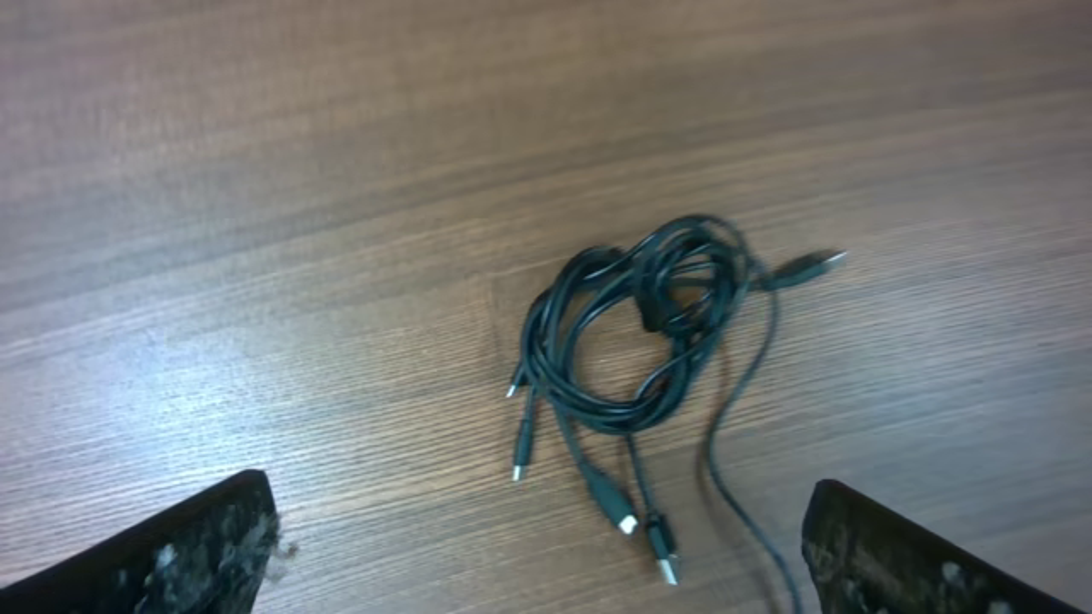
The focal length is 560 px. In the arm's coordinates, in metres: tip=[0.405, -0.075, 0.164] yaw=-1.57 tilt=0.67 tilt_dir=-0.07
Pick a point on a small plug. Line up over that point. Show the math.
Small plug: at (657, 529)
Going straight down, the gripper lands at: (522, 453)
Error right in the image: about 0.064 m
Error up in the image: about -0.034 m
Image right, in the arm's axes = (cos(yaw), sin(yaw)) = (cos(-1.57), sin(-1.57)) = (0.001, -1.000)
Image up, in the arm's axes = (-sin(yaw), cos(yaw)) = (1.000, 0.001)
Move = error right * image right + error up * image up = 0.064 * (0.001, -1.000) + (-0.034) * (1.000, 0.001) = (-0.034, -0.064) m
New position = tip + move = (0.405, -0.075) + (-0.034, -0.064) = (0.371, -0.139) m
Length of the move = sqrt((-0.034)^2 + (-0.064)^2) = 0.072 m
Already lined up (within 0.02 m)? 0.072 >= 0.02, so no
